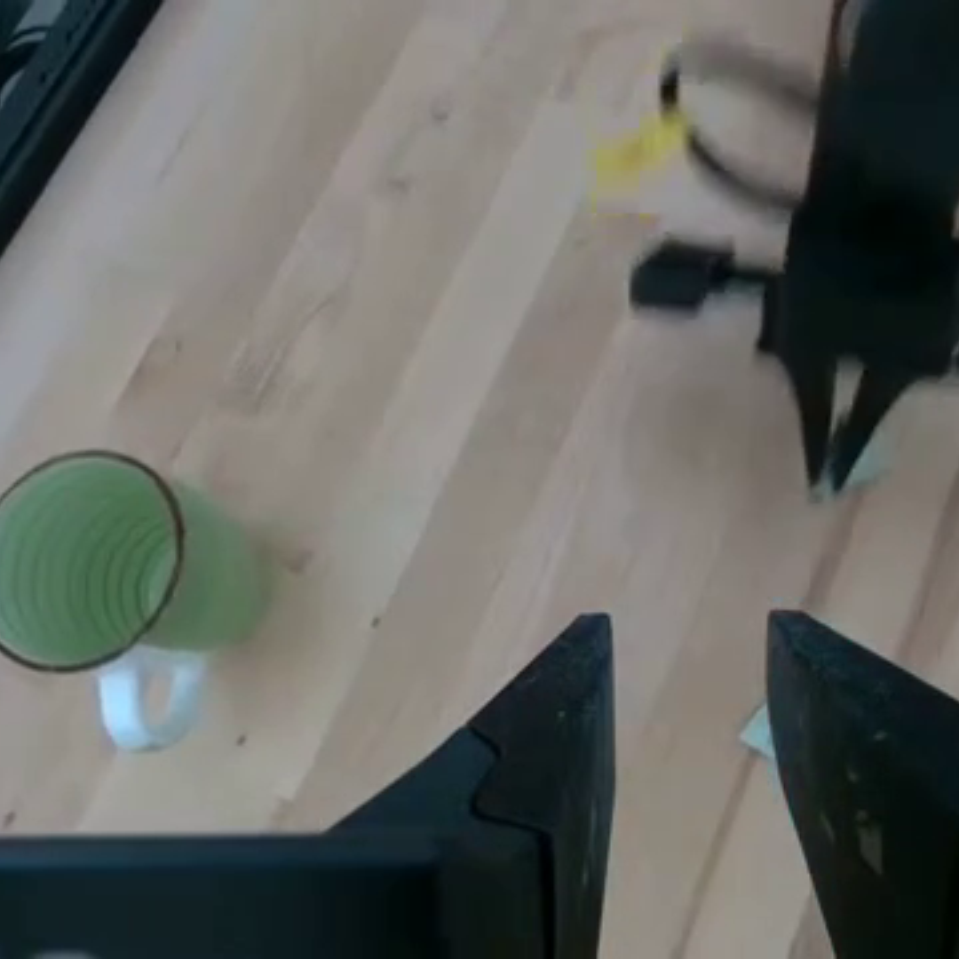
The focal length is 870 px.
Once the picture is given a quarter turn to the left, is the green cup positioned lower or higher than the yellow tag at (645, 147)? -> Lower
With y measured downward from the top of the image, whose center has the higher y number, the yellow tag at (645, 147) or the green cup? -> The green cup
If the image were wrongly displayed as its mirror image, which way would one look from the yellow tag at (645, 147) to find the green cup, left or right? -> Right
